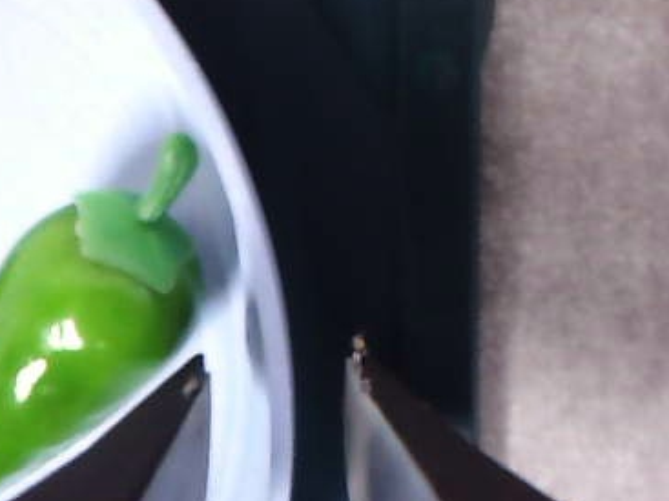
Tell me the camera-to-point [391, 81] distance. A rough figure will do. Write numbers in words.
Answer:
Thirteen centimetres
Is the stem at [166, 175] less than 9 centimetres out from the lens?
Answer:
No
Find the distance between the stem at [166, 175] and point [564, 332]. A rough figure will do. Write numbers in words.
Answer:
Seven centimetres
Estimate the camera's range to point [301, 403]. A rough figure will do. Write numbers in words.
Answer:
Fifteen centimetres
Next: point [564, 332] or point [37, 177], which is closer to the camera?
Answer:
Point [564, 332]
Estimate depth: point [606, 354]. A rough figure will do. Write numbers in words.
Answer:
Thirteen centimetres
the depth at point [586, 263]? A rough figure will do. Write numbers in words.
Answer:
Thirteen centimetres
